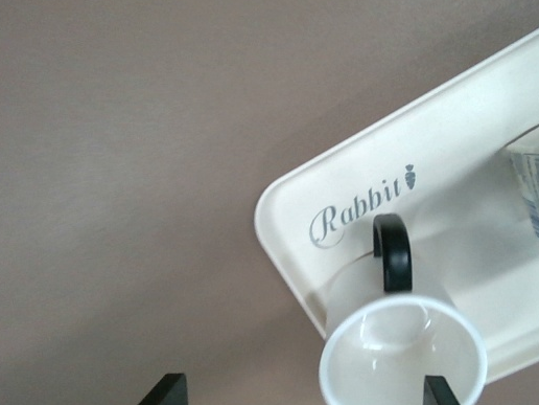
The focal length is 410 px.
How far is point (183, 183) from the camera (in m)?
0.281
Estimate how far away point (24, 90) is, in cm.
26.1
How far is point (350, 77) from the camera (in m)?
0.258
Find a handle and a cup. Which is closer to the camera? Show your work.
Handle: pixel (391, 234), depth ≈ 22.0 cm
Cup: pixel (397, 331), depth ≈ 30.9 cm
Compare the depths: 22.0 < 30.9
Closer: handle
